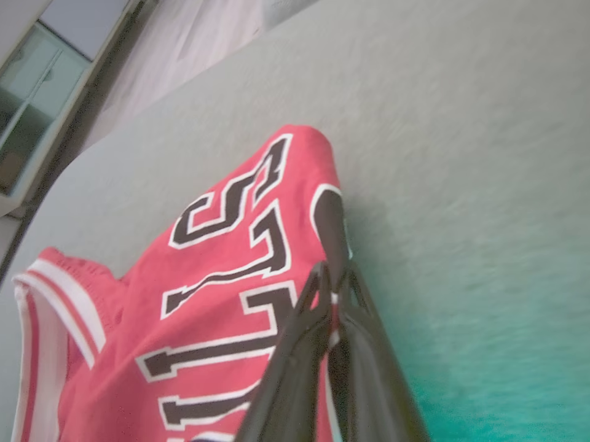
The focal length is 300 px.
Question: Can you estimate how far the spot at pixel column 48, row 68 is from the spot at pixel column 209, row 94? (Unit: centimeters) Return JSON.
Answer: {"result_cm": 220.8}

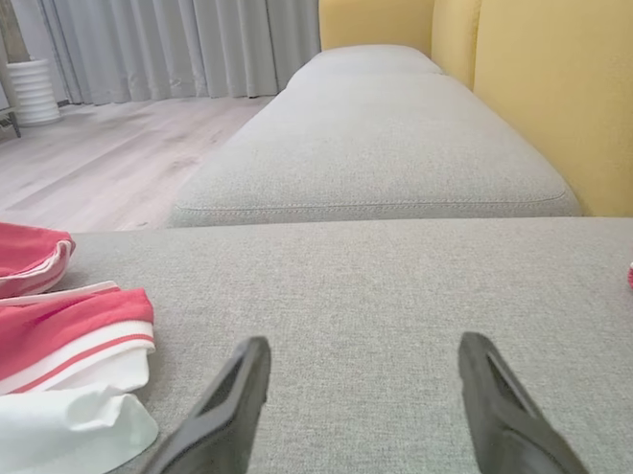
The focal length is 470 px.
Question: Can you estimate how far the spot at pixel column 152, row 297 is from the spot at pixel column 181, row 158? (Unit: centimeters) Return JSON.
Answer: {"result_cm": 200.9}

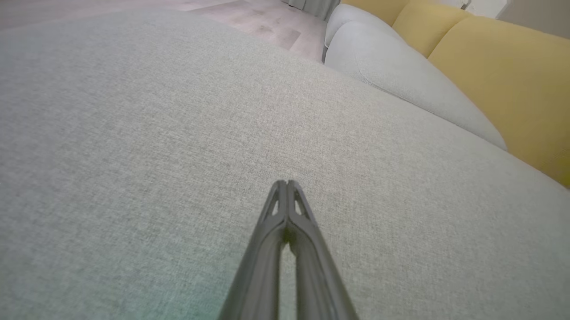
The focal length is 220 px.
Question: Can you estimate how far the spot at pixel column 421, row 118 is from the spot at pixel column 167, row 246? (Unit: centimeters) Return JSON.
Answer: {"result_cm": 38.0}

